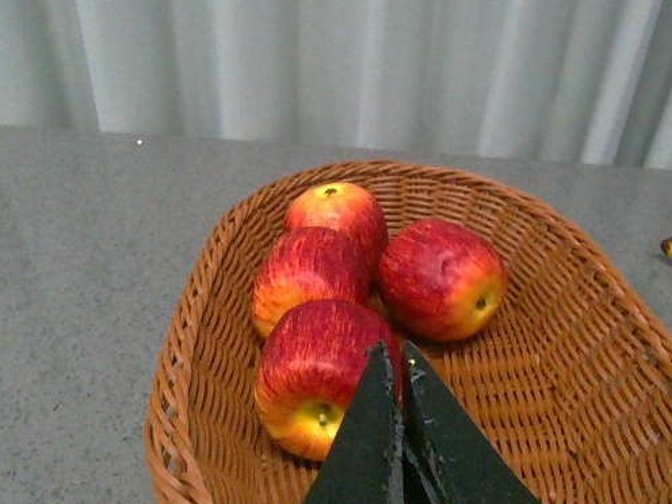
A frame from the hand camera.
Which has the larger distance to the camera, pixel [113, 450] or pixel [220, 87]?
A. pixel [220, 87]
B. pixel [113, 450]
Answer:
A. pixel [220, 87]
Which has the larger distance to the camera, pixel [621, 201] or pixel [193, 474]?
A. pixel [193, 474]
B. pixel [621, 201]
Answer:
B. pixel [621, 201]
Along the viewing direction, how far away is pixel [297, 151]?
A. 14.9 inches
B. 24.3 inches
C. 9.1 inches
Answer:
B. 24.3 inches
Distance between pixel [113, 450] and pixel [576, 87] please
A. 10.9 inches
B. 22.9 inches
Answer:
B. 22.9 inches
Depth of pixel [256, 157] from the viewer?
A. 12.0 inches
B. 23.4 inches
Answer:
B. 23.4 inches
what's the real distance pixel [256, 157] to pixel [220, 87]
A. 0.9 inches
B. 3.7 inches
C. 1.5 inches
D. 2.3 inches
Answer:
B. 3.7 inches
